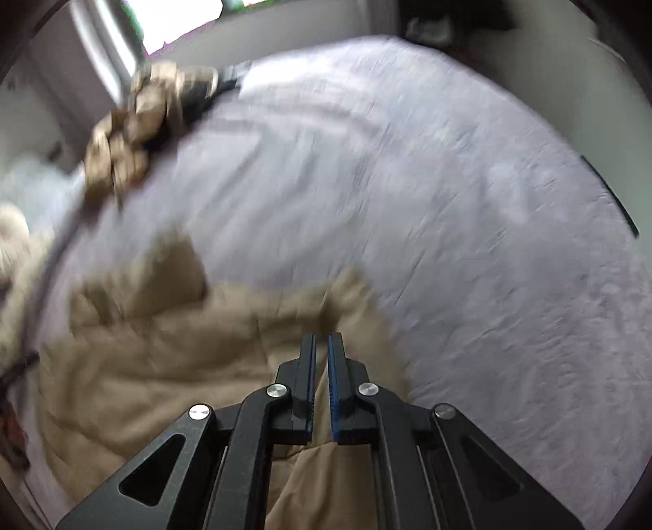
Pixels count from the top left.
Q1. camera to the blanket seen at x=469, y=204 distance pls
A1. Maybe 20.5cm.

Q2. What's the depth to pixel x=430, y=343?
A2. Pixel x=430, y=343 sits about 15.9cm away.

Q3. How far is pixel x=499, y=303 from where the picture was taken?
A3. Somewhere near 15.5cm.

